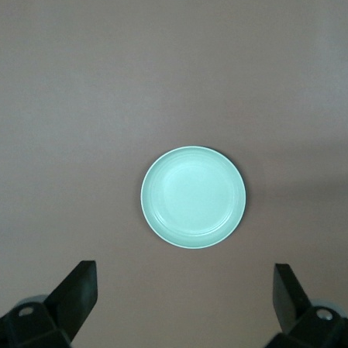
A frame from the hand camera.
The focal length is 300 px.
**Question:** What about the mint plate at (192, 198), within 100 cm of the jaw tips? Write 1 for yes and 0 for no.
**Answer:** 1

